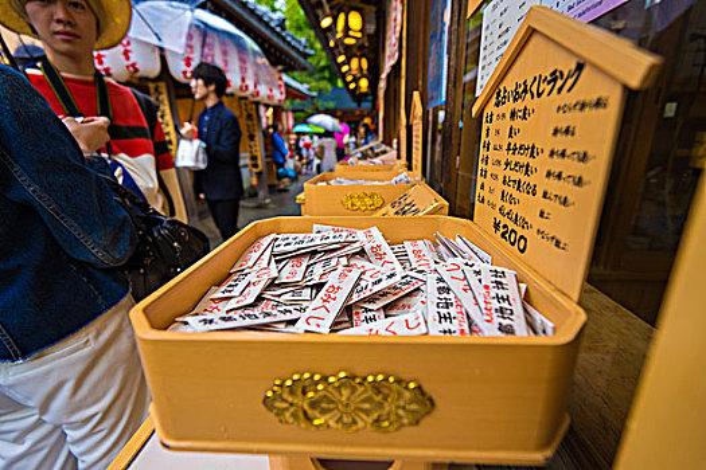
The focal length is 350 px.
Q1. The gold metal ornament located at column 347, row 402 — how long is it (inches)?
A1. approximately 6 in

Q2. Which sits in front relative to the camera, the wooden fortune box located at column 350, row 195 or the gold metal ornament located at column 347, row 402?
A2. the gold metal ornament

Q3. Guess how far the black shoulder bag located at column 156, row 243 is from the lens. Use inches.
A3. approximately 29 in

